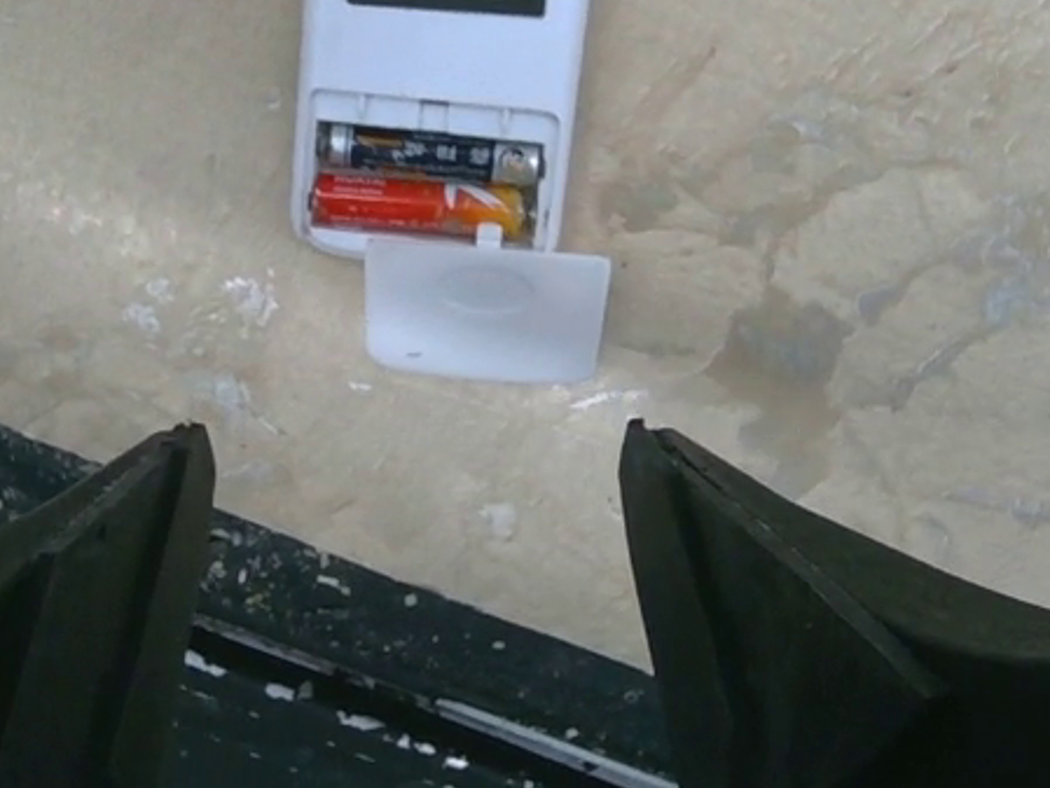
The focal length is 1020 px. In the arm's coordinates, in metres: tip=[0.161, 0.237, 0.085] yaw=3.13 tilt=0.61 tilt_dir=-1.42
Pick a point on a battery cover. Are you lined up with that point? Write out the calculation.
Battery cover: pixel (482, 314)
Going straight down, the gripper lands at: (455, 321)
Error right in the image ≈ 0.006 m
Error up in the image ≈ 0.002 m
Image right, in the arm's axes = (cos(yaw), sin(yaw)) = (cos(3.13), sin(3.13)) = (-1.000, 0.012)
Image up, in the arm's axes = (-sin(yaw), cos(yaw)) = (-0.012, -1.000)
Move = error right × image right + error up × image up = 0.006 × (-1.000, 0.012) + 0.002 × (-0.012, -1.000) = (-0.006, -0.002) m
New position = tip + move = (0.161, 0.237) + (-0.006, -0.002) = (0.155, 0.235) m
Distance to move = √((-0.006)² + (-0.002)²) = 0.006 m
Lined up (within 0.02 m)? 0.006 < 0.02, so yes
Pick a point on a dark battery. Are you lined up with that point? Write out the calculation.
Dark battery: pixel (415, 153)
Going straight down, the gripper lands at: (455, 321)
Error right in the image ≈ -0.007 m
Error up in the image ≈ 0.035 m
Image right, in the arm's axes = (cos(yaw), sin(yaw)) = (cos(3.13), sin(3.13)) = (-1.000, 0.012)
Image up, in the arm's axes = (-sin(yaw), cos(yaw)) = (-0.012, -1.000)
Move = error right × image right + error up × image up = -0.007 × (-1.000, 0.012) + 0.035 × (-0.012, -1.000) = (0.007, -0.035) m
New position = tip + move = (0.161, 0.237) + (0.007, -0.035) = (0.168, 0.202) m
Distance to move = √(0.007² + (-0.035)²) = 0.036 m
Lined up (within 0.02 m)? 0.036 ≥ 0.02, so no
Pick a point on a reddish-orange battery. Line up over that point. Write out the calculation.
Reddish-orange battery: pixel (351, 199)
Going straight down, the gripper lands at: (455, 321)
Error right in the image ≈ -0.020 m
Error up in the image ≈ 0.026 m
Image right, in the arm's axes = (cos(yaw), sin(yaw)) = (cos(3.13), sin(3.13)) = (-1.000, 0.012)
Image up, in the arm's axes = (-sin(yaw), cos(yaw)) = (-0.012, -1.000)
Move = error right × image right + error up × image up = -0.020 × (-1.000, 0.012) + 0.026 × (-0.012, -1.000) = (0.020, -0.026) m
New position = tip + move = (0.161, 0.237) + (0.020, -0.026) = (0.181, 0.211) m
Distance to move = √(0.020² + (-0.026)²) = 0.033 m
Lined up before moving (within 0.02 m)? 0.033 ≥ 0.02, so no
